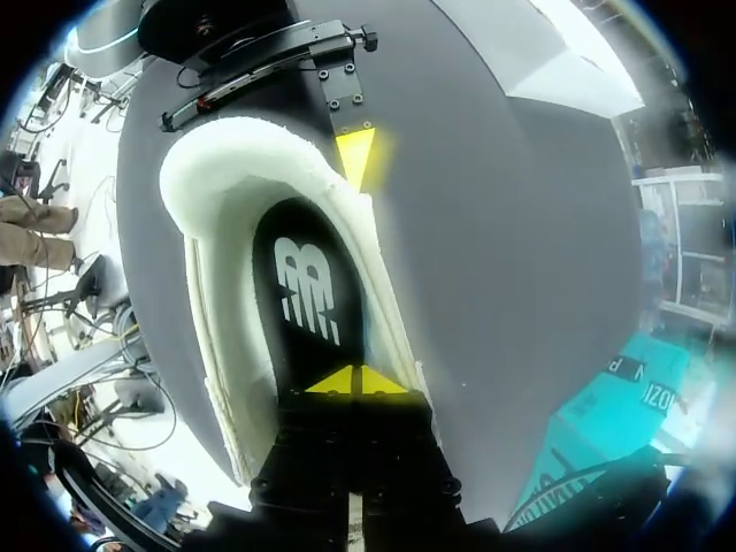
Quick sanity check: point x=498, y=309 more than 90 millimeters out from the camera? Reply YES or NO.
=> YES
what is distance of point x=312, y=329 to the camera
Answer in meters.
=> 0.121 meters
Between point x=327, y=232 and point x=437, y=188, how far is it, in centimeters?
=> 10.0 centimeters
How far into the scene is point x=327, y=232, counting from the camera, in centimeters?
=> 10.6 centimeters
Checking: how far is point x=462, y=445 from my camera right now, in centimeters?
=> 19.3 centimeters
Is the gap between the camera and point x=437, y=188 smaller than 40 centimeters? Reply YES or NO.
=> YES
